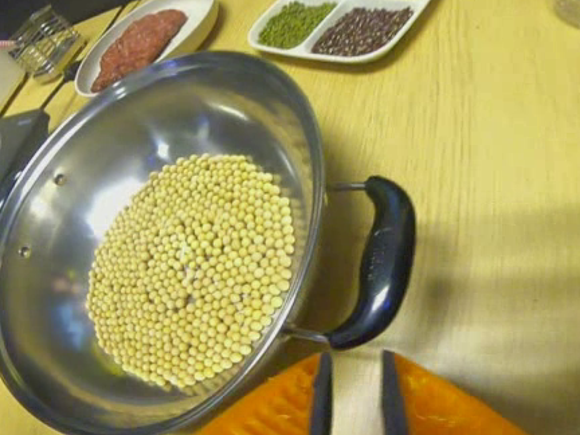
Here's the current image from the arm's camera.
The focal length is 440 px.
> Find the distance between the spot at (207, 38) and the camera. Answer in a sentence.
Looking through the camera, the spot at (207, 38) is about 44.9 centimeters away.
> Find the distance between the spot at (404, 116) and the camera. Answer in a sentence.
Looking through the camera, the spot at (404, 116) is about 27.4 centimeters away.
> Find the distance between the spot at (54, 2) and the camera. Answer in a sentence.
Looking through the camera, the spot at (54, 2) is about 65.7 centimeters away.
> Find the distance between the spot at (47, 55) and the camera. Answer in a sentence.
Looking through the camera, the spot at (47, 55) is about 56.8 centimeters away.
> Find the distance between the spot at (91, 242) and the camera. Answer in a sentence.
Looking through the camera, the spot at (91, 242) is about 32.7 centimeters away.
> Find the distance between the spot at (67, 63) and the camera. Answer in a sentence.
Looking through the camera, the spot at (67, 63) is about 59.5 centimeters away.
